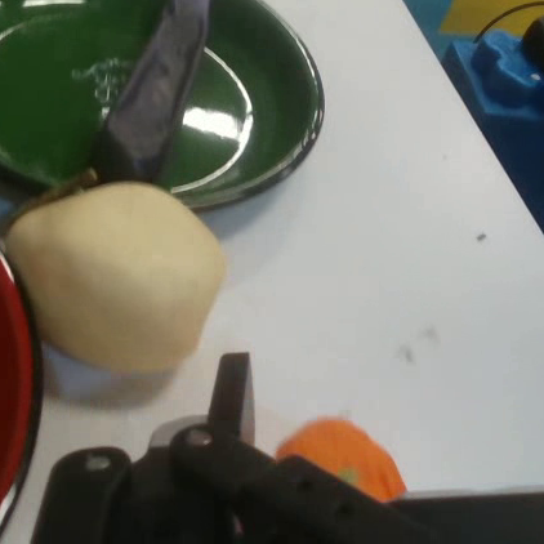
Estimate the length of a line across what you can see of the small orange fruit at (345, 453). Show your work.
True size ≈ 4.3 cm
Endpoints: (295, 432), (402, 477)
Apparent size = sqrt((402 - 295)^2 + (477 - 432)^2) = 116 px
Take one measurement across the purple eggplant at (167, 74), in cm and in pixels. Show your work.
True size ≈ 3.1 cm
Endpoints: (136, 62), (191, 84)
Apparent size = sqrt((191 - 136)^2 + (84 - 62)^2) = 59 px
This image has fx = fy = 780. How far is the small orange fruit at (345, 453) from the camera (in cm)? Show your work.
Depth = focal length * true size / apparent size = 780 * 4.3 / 116 = 28.9 cm
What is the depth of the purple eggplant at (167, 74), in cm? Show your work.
Depth = focal length * true size / apparent size = 780 * 3.1 / 59 = 41.0 cm
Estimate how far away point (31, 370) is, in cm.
28.6
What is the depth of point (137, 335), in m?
0.30
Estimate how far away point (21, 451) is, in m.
0.27
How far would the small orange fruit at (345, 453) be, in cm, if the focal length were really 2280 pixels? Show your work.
Depth = focal length * true size / apparent size = 2280 * 4.3 / 116 = 84.5 cm
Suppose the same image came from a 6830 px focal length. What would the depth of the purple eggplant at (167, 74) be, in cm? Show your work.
Depth = focal length * true size / apparent size = 6830 * 3.1 / 59 = 358.9 cm
